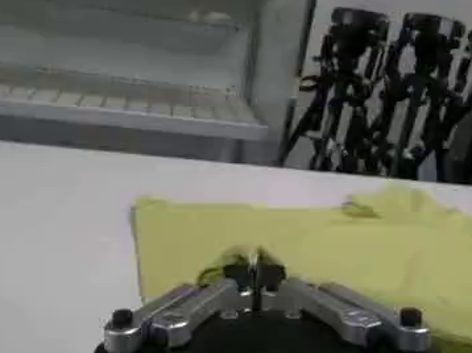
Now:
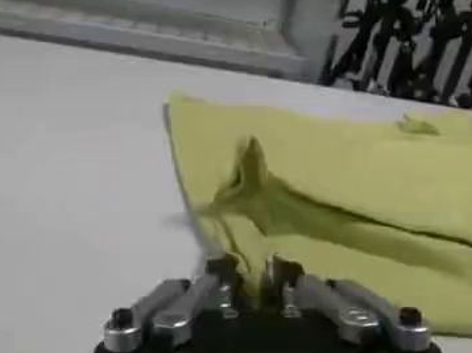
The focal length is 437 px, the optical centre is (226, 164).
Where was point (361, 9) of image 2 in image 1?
[316, 74]
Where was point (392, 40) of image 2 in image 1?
[345, 105]
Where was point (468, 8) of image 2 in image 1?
[412, 71]
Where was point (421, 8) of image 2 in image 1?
[369, 75]
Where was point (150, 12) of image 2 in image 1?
[119, 85]
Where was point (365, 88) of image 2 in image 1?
[325, 149]
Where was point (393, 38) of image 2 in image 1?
[346, 104]
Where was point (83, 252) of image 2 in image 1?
out of view
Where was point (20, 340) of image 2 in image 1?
out of view
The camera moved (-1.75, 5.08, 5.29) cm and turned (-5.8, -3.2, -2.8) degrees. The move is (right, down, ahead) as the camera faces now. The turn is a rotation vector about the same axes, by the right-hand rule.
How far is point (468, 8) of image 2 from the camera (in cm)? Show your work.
Match in image 1: (412, 71)
Lens distortion: small
With the camera's turn undone = (412, 71) rotated by (5.8, 3.2, 2.8) degrees = (453, 31)
Disparity in y = 31 − 8 = 23 px
Pixels from centre = 31 − 164 = -133 px
Depth = (focal length × move down − pixels from centre × move ahead) / disparity = (437 × 5.08 − (-133) × 5.29) / 23 = (2219.96 − (-703.57)) / 23 = 2923.53 / 23 = 127.1 cm
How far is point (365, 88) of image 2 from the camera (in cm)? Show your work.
Match in image 1: (325, 149)
Lens distortion: small
With the camera's turn undone = (325, 149) rotated by (5.8, 3.2, 2.8) degrees = (354, 109)
Disparity in y = 109 − 88 = 21 px
Pixels from centre = 109 − 164 = -55 px
Depth = (focal length × move down − pixels from centre × move ahead) / disparity = (437 × 5.08 − (-55) × 5.29) / 21 = (2219.96 − (-290.95)) / 21 = 2510.91 / 21 = 119.6 cm
